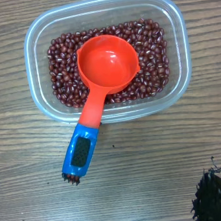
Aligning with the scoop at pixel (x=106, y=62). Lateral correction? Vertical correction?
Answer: Right: 9 mm, then up: 16 mm
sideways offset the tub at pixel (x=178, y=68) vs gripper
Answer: Right: 78 mm
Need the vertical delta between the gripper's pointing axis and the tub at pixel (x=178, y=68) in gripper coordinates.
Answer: Up: 19 mm
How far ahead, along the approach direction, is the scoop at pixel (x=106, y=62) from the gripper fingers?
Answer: 168 mm
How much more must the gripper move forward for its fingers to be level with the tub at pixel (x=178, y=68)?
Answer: 133 mm
